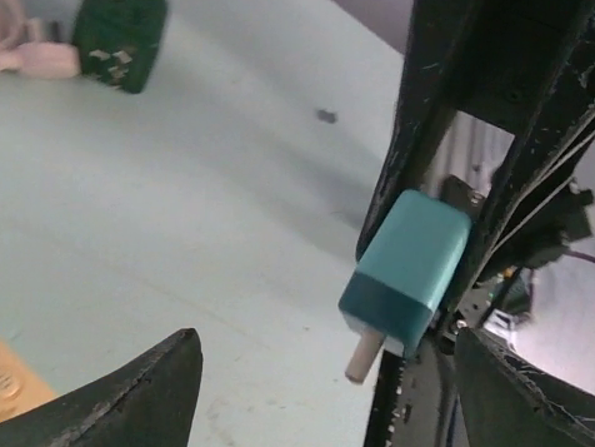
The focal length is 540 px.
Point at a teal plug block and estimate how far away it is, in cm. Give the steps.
Position in the image: (396, 287)
Endpoints: (373, 335), (439, 202)
Size in the image = √((439 - 373)² + (335 - 202)²) = 148 px
Real size ≈ 4.5 cm
Depth = focal length × real size / size in the image = 540 × 4.5 / 148 = 16.4 cm
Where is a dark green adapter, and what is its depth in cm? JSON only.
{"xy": [120, 21], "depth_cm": 36.6}
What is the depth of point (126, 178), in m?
0.385
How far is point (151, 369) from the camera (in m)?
0.107
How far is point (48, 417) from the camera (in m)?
0.084
